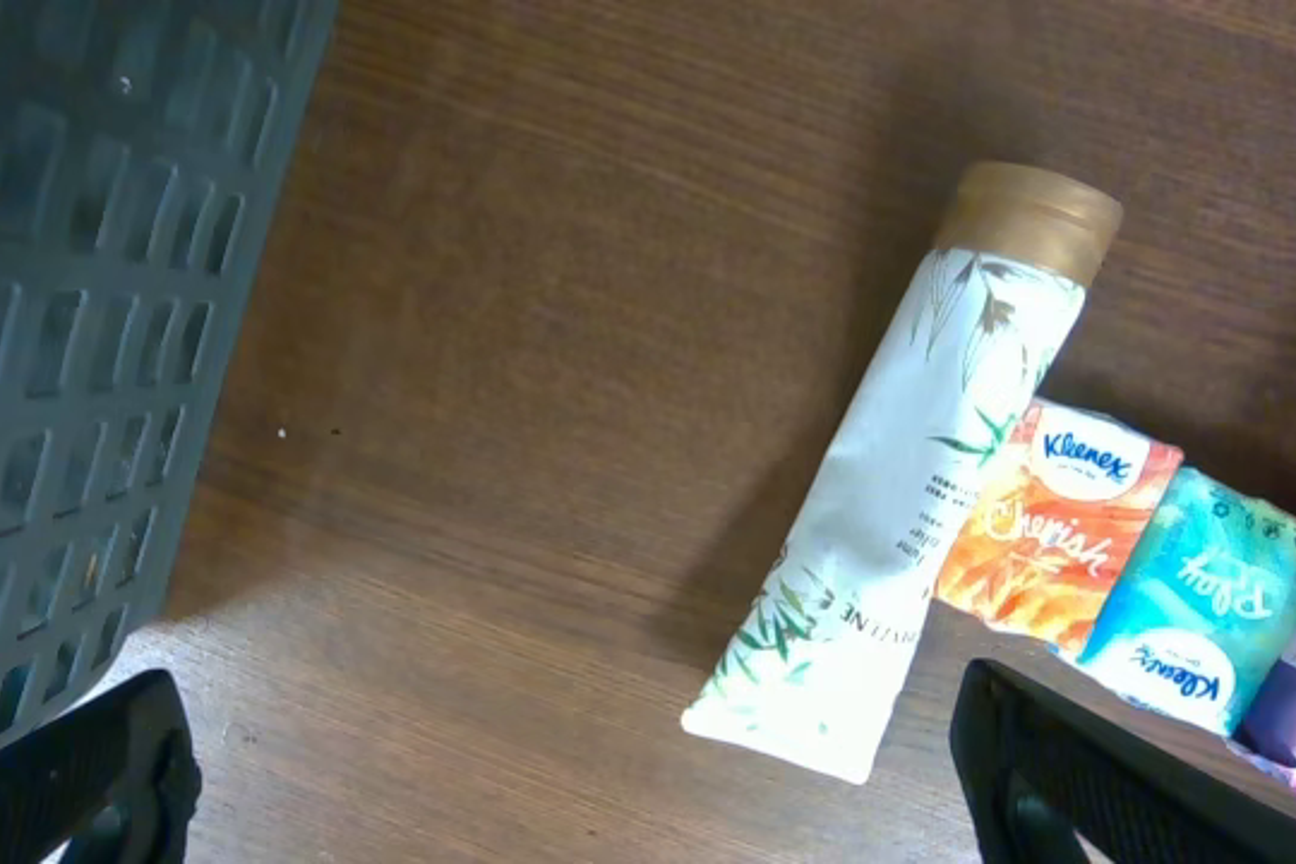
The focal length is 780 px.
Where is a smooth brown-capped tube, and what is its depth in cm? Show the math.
Pixel: (1030, 214)
Edges: (953, 199), (1112, 239)
Apparent size = √((1112 - 953)² + (239 - 199)²) = 164 px
Actual size ≈ 4.7 cm
Depth = focal length · actual size / apparent size = 780 · 4.7 / 164 = 22.4 cm
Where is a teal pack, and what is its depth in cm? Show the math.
Pixel: (1232, 565)
Edges: (1153, 708), (1265, 501)
Apparent size = √((1265 - 1153)² + (708 - 501)²) = 235 px
Actual size ≈ 7.5 cm
Depth = focal length · actual size / apparent size = 780 · 7.5 / 235 = 24.9 cm
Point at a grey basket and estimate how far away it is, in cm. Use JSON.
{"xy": [54, 135], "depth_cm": 16.3}
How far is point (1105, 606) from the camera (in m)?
0.252
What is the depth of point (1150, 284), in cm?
27.0
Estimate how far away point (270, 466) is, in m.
0.307
